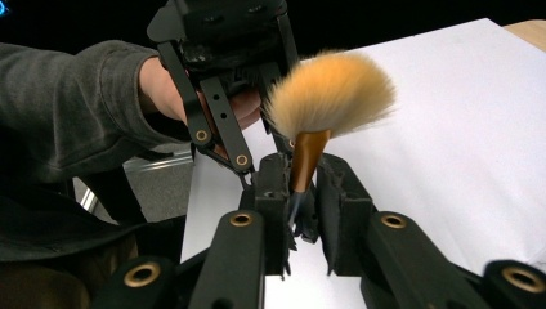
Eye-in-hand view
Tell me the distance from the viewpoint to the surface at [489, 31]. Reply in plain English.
Roughly 436 mm from the viewpoint.
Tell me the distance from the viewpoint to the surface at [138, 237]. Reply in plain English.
Roughly 430 mm from the viewpoint.
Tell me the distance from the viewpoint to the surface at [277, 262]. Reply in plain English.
Roughly 74 mm from the viewpoint.
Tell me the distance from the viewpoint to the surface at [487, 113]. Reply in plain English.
Roughly 329 mm from the viewpoint.
